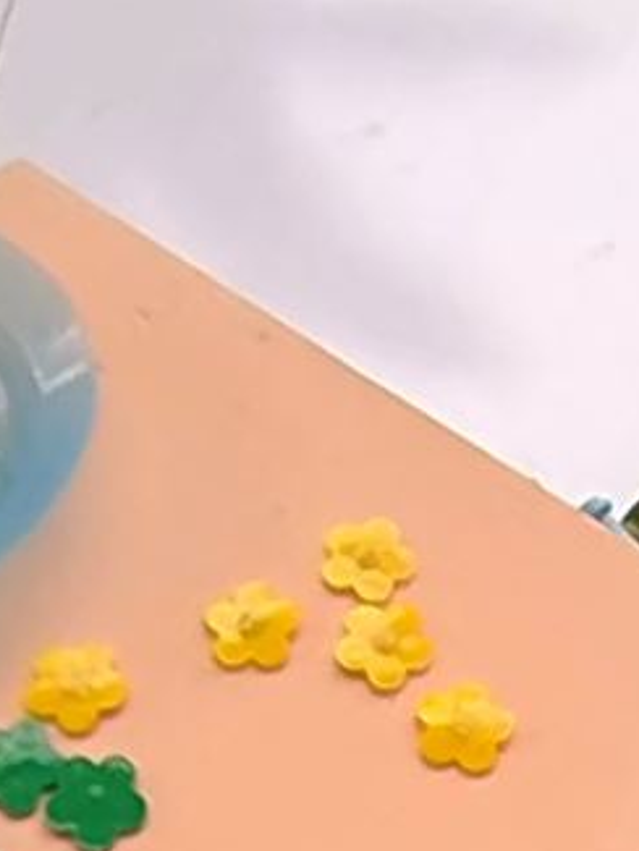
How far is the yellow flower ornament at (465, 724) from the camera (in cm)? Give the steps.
Opposite edges: (415, 725), (515, 725)
Actual size ≈ 2.5 cm
Size in pixels = 515 − 415 = 100 px
Focal length ≈ 1560 px
Distance = focal length × actual size ÷ size in pixels = 1560 × 2.5 ÷ 100 = 39.0 cm
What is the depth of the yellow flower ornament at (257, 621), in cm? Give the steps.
Opposite edges: (202, 621), (300, 621)
Actual size ≈ 2.5 cm
Size in pixels = 300 − 202 = 98 px
Distance = focal length × actual size ÷ size in pixels = 1560 × 2.5 ÷ 98 = 39.8 cm
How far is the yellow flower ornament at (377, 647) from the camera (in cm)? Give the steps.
Opposite edges: (334, 648), (434, 648)
Actual size ≈ 2.6 cm
Size in pixels = 434 − 334 = 100 px
Distance = focal length × actual size ÷ size in pixels = 1560 × 2.6 ÷ 100 = 40.6 cm
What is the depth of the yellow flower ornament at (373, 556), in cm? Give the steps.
Opposite edges: (320, 565), (416, 565)
Actual size ≈ 2.5 cm
Size in pixels = 416 − 320 = 96 px
Distance = focal length × actual size ÷ size in pixels = 1560 × 2.5 ÷ 96 = 40.6 cm
